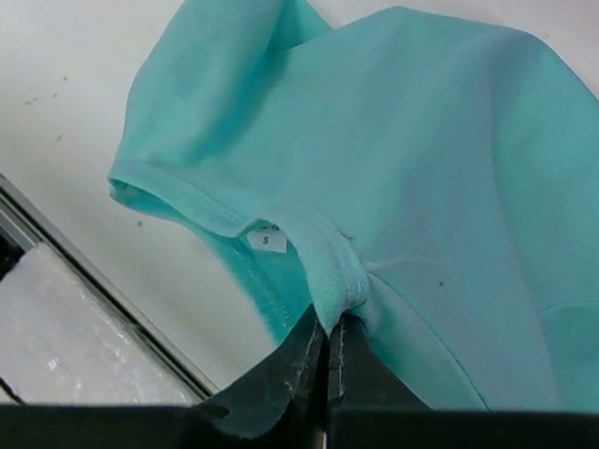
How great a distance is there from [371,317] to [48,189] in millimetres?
351

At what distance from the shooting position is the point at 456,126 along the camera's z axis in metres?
0.263

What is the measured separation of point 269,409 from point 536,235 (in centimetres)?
25.6

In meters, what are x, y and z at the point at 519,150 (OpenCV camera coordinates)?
(0.126, -0.043, 0.291)

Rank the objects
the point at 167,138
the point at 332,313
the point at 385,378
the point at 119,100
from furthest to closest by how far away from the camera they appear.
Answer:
the point at 119,100 → the point at 167,138 → the point at 332,313 → the point at 385,378

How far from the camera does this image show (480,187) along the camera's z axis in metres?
0.255

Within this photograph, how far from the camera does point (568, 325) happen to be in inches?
10.96

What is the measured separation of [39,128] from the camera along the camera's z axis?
431 millimetres

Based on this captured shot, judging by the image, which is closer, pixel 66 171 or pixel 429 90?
pixel 429 90

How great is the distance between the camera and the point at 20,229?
41.5cm

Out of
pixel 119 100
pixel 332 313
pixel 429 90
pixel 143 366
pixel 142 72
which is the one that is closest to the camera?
pixel 332 313

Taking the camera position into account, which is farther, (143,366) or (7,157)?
(7,157)

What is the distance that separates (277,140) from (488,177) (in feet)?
0.387

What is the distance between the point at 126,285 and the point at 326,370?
1.026 feet

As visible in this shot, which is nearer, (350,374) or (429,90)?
(350,374)

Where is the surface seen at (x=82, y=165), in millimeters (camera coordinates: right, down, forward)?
(-163, -44, 414)

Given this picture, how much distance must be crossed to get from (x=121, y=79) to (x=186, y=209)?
0.735ft

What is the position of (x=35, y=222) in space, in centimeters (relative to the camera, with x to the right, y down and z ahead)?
(-19.8, -0.1, 41.6)

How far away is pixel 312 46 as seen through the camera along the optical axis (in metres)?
0.348

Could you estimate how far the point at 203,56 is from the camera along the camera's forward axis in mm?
323

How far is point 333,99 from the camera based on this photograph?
0.301 meters

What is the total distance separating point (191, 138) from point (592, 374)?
263 millimetres

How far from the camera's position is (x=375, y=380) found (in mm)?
87
